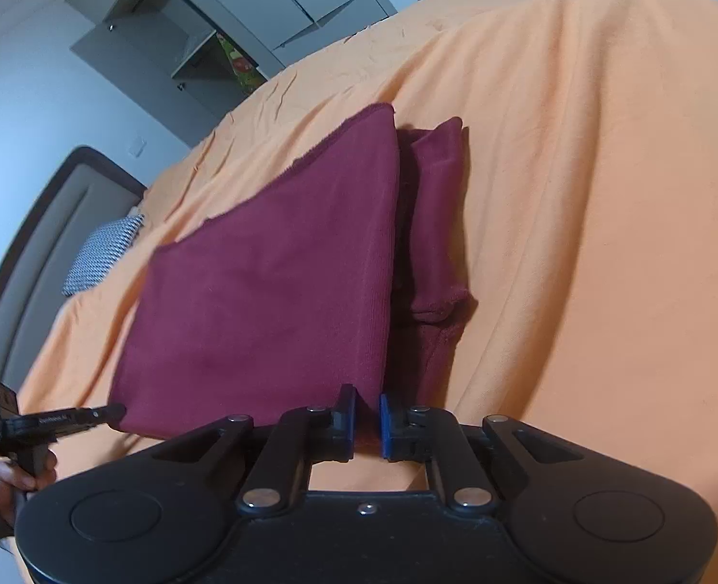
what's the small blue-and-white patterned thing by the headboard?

a pillow

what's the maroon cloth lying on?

The maroon cloth is lying on an orange sheet.

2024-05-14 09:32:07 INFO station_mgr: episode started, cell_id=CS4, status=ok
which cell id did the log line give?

The log line gave cell id CS4.

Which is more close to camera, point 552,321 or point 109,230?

point 552,321

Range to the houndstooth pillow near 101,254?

136 centimeters

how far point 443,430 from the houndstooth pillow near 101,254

177 centimeters

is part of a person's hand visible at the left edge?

Yes, part of a hand is visible at the left edge.

